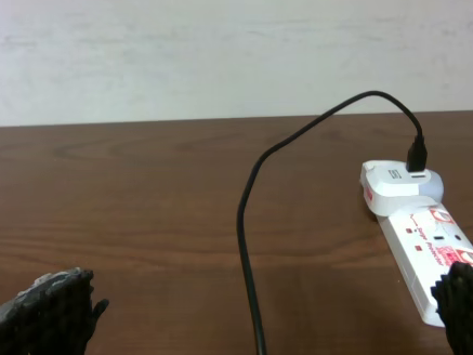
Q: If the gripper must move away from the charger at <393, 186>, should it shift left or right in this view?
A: left
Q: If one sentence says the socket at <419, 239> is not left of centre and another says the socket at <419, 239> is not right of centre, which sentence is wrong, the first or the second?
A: the second
